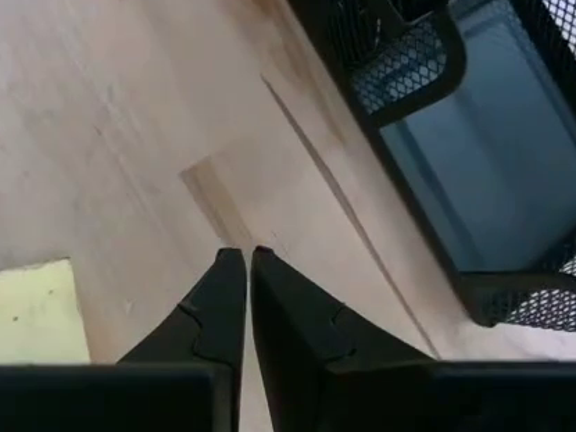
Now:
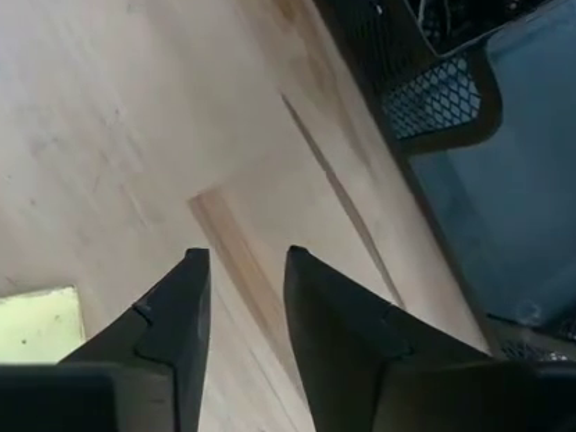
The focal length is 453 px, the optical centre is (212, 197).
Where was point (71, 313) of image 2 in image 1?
[66, 287]
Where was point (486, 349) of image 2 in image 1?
[463, 310]
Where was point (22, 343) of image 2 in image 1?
[14, 321]
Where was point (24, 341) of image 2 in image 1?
[15, 318]
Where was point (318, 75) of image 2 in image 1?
[293, 61]
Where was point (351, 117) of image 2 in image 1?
[325, 98]
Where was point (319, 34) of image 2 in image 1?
[291, 26]
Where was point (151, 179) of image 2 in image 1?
[145, 153]
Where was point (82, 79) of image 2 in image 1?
[75, 58]
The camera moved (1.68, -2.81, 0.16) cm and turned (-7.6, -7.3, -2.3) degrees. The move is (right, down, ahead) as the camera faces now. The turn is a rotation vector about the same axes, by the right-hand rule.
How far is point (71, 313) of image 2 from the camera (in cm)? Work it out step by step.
Match in image 1: (66, 287)
Lens distortion: small
Corrected for the turn = (66, 287) rotated by (7.6, 7.3, 2.3) degrees = (127, 219)
Disparity in y = 219 - 313 = -94 px
Pixels from centre = 219 - 197 = 22 px
Depth = (focal length * move down - pixels from centre * move ahead) / disparity = (453 * (-2.81) - 22 * 0.16) / (-94) = (-1272.93 - 3.52) / (-94) = -1276.45 / (-94) = 13.6 cm
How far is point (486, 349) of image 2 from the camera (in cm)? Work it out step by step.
Match in image 1: (463, 310)
Lens distortion: small
Corrected for the turn = (463, 310) rotated by (7.6, 7.3, 2.3) degrees = (532, 266)
Disparity in y = 266 - 349 = -83 px
Pixels from centre = 266 - 197 = 69 px
Depth = (focal length * move down - pixels from centre * move ahead) / disparity = (453 * (-2.81) - 69 * 0.16) / (-83) = (-1272.93 - 11.04) / (-83) = -1283.97 / (-83) = 15.5 cm
